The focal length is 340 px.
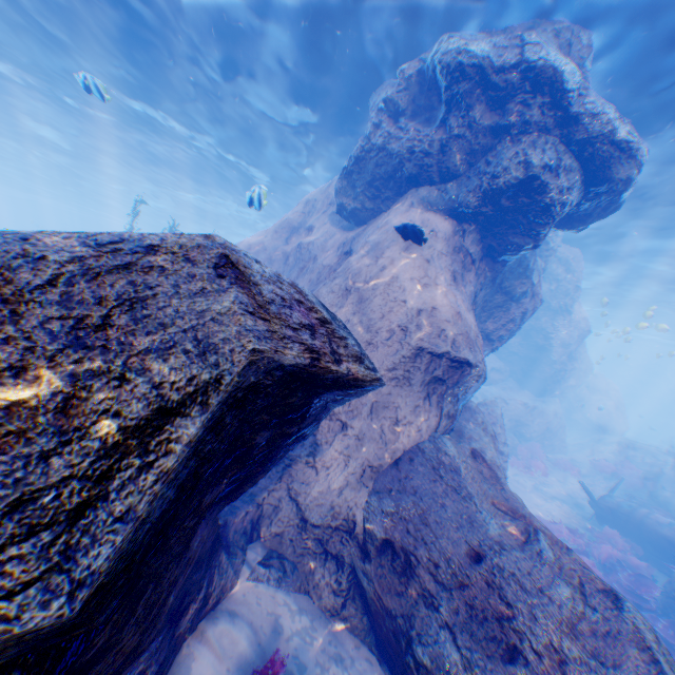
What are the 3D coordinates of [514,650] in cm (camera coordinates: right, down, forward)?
(182, 323, 348)

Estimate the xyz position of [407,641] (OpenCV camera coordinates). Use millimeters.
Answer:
(806, 3495, 3877)

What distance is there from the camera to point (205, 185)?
1003 inches

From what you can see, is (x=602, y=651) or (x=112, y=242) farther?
(x=602, y=651)

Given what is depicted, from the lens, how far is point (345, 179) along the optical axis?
993 centimetres

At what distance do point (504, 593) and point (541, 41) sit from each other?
9470 millimetres

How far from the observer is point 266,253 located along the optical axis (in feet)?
40.2

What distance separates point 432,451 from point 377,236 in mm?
4927

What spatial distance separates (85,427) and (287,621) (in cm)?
465

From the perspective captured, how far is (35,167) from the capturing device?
33.0 metres

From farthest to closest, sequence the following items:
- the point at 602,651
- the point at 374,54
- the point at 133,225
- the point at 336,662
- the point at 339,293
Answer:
the point at 133,225 → the point at 374,54 → the point at 339,293 → the point at 336,662 → the point at 602,651

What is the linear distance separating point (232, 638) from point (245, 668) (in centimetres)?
31

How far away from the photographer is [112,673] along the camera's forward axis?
2.07m

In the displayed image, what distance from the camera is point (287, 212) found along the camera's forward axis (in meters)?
27.3

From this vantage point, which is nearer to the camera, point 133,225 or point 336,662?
point 336,662

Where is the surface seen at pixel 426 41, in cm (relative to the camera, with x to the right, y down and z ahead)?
(233, -772, 881)

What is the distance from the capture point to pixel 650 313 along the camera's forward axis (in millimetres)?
18656

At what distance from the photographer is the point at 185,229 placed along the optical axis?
48062 mm

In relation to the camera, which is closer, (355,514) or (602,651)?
(602,651)

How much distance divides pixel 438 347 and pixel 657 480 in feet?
70.2

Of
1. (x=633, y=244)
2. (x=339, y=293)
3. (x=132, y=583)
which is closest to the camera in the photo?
(x=132, y=583)

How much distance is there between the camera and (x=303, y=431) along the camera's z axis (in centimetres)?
344

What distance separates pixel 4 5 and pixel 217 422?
60.4ft
